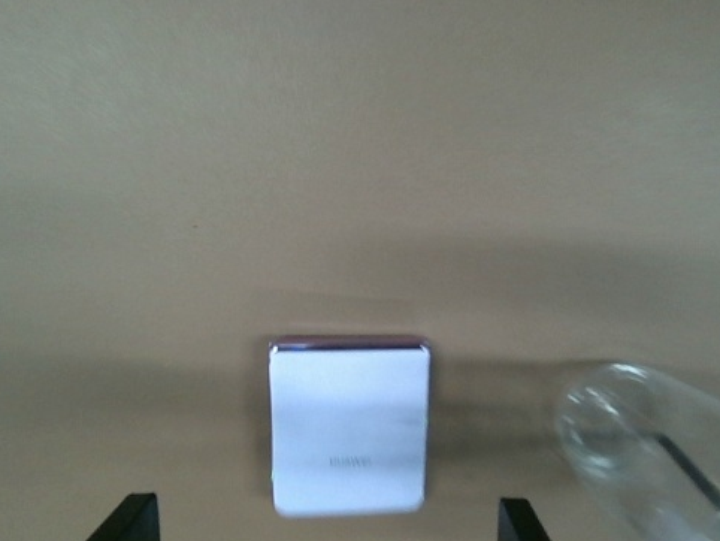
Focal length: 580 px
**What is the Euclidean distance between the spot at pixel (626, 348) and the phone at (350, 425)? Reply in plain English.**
The real-world distance between the spot at pixel (626, 348) and the phone at (350, 425) is approximately 0.142m.

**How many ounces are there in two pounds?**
There are 32 ounces in two pounds.

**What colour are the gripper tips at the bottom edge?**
The gripper tips are black.

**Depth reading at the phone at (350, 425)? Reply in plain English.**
The estimated depth of the phone at (350, 425) from the camera is 0.272m.

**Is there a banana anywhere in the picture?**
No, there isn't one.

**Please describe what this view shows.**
A flat, pale object with rounded corners lies on a plain tan-brown surface, near the bottom of the view. A clear, transparent item is partly in view at the lower right, and two dark gripper tips show along the bottom edge. Soft shadows stretch across the surface.

